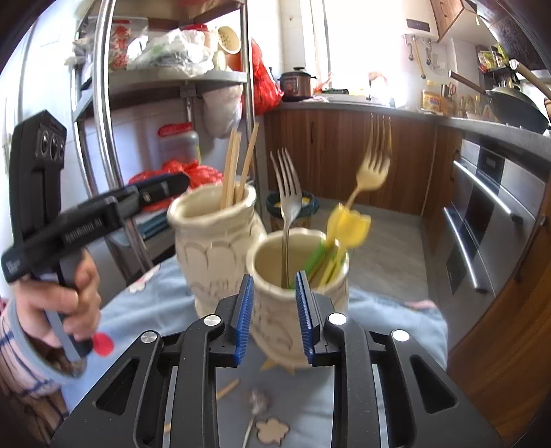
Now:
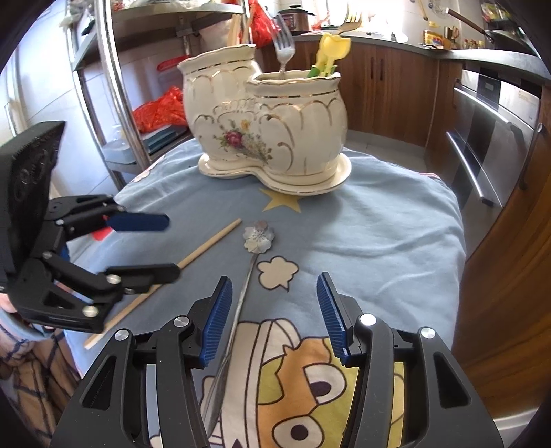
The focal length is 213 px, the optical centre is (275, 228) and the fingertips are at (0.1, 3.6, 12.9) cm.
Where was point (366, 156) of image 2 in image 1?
[365, 302]
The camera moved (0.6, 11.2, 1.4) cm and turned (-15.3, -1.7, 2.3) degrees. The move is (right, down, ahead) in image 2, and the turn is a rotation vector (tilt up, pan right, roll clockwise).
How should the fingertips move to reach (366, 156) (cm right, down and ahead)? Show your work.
Same point in image 1: (365, 302)
Lens distortion: too large to triangulate
Estimated depth ≈ 24.0 cm
Right of the camera ≈ 11.5 cm
Down from the camera ≈ -9.0 cm
From the fingertips = (right, down, depth) − fingertips = (11.5, -9.0, 24.0) − (0.1, 3.6, 12.9) = (11.4, -12.6, 11.1) cm
Between the fingers? no
